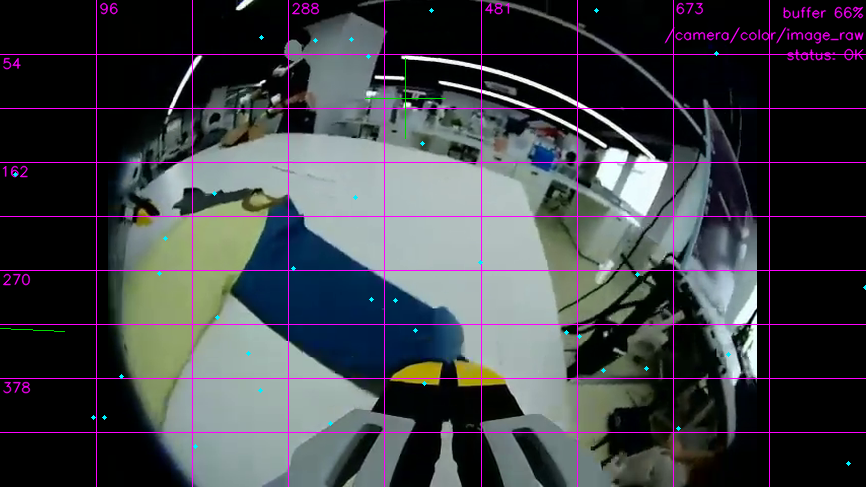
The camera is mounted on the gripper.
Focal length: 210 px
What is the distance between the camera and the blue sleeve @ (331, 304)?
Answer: 0.6 feet
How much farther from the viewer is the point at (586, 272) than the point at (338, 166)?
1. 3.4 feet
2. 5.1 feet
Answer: 2.
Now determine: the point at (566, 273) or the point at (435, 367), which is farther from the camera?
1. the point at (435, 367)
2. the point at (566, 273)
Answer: 2.
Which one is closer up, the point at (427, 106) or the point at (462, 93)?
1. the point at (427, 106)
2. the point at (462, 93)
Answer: 1.
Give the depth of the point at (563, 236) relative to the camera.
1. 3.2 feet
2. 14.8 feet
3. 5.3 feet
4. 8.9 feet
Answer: 4.
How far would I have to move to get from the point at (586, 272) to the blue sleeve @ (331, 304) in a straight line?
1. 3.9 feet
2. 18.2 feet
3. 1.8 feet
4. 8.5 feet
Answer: 4.
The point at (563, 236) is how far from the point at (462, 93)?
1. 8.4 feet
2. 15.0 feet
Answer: 2.
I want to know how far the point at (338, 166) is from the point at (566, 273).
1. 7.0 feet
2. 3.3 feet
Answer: 1.
